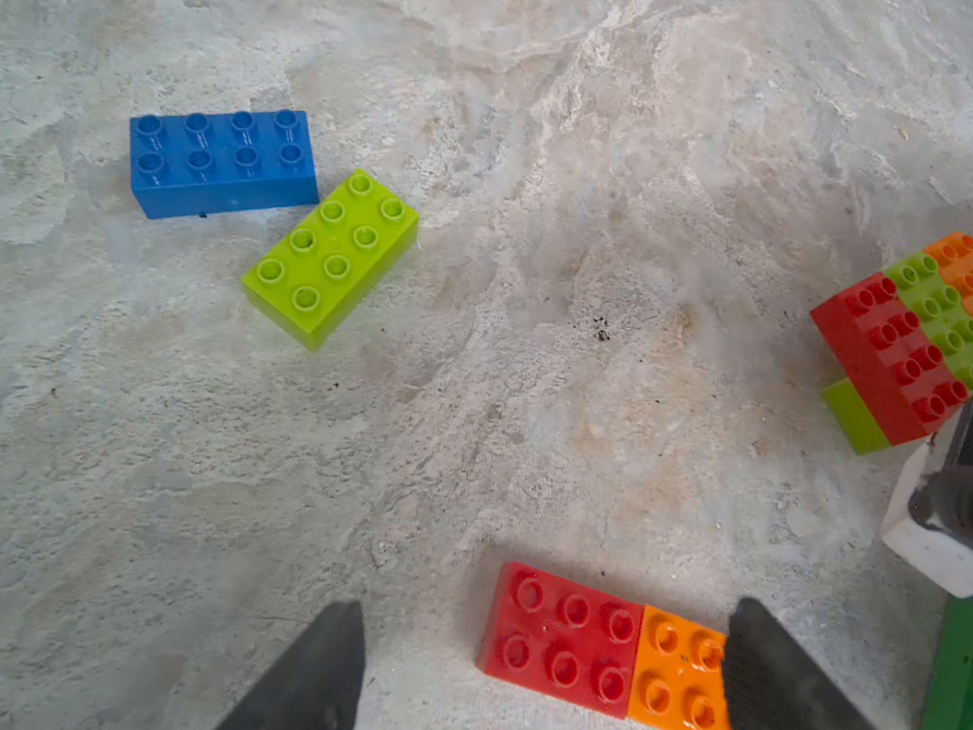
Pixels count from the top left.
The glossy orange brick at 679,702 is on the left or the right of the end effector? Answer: To bring the tool in line with the glossy orange brick at 679,702, nudge it right.
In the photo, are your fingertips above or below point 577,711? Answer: The fingertips appear above point 577,711 in the photo.
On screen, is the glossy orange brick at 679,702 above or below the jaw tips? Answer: In the image, the glossy orange brick at 679,702 is below the jaw tips.
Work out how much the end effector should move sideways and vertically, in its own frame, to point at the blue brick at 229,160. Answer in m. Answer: In the end effector's frame, pointing the fingers straight at the blue brick at 229,160 calls for a shift of 0.12 m to the left and 0.03 m up.
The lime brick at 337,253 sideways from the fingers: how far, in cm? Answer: The TCP must translate sideways to align with the lime brick at 337,253, by 8 cm to the left.
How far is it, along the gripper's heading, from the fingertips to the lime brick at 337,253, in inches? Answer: The lime brick at 337,253 lies ahead of the gripper tips, along the gripper axis, by 5 in.
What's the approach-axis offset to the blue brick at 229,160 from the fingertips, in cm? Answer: The axial distance from the jaws to the blue brick at 229,160 is 15 cm.
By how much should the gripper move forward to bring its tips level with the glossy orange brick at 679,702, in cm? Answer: The approach depth from the fingertips to the glossy orange brick at 679,702 is about 5 cm.
